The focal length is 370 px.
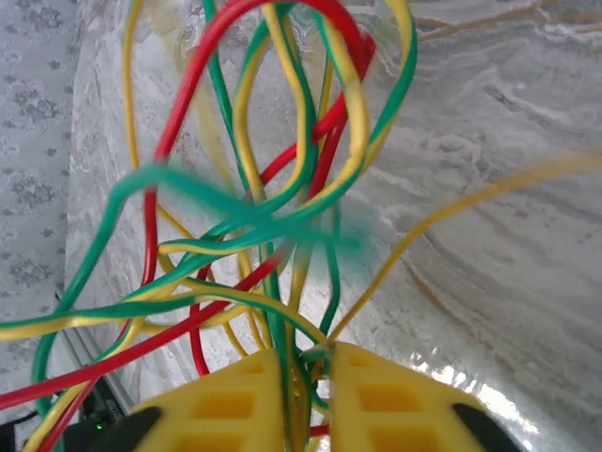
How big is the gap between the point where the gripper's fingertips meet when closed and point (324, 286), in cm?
5.2

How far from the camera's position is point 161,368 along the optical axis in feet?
0.846

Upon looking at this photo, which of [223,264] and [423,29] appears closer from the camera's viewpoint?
[423,29]

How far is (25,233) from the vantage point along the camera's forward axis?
0.506 meters

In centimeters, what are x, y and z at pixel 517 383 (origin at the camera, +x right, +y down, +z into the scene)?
(5.5, 4.0, 9.3)

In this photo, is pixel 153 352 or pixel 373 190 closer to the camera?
pixel 373 190

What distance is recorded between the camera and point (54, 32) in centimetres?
48.1

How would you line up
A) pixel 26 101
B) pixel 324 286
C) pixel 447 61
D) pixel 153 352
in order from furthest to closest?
pixel 26 101, pixel 153 352, pixel 324 286, pixel 447 61

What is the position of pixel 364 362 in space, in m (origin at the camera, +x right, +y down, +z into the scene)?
(0.014, 0.030, 0.081)

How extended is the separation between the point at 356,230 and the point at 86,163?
0.388 m

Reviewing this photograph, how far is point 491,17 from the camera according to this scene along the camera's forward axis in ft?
0.320

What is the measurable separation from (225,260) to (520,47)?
154 millimetres

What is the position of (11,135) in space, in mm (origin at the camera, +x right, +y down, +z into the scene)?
(-379, -119, 474)

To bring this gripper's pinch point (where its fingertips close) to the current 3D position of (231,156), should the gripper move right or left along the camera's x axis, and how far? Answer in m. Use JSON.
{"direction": "left", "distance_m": 0.038}

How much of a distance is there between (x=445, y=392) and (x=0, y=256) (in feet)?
1.998

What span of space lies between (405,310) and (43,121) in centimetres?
56.4

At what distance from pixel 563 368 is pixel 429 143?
2.68 inches

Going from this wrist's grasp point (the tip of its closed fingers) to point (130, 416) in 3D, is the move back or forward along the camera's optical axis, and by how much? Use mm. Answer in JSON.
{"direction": "back", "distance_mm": 31}

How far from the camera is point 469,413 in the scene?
0.198 ft

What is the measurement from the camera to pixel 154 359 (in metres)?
0.266

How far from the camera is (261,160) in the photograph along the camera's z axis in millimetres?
172

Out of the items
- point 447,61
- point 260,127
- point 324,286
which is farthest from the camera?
point 260,127

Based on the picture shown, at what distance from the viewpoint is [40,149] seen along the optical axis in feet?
1.633

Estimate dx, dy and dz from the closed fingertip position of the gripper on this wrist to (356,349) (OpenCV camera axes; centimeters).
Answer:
(1.2, -0.6, -0.6)

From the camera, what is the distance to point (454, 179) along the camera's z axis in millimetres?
105

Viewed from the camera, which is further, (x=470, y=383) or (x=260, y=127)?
(x=260, y=127)
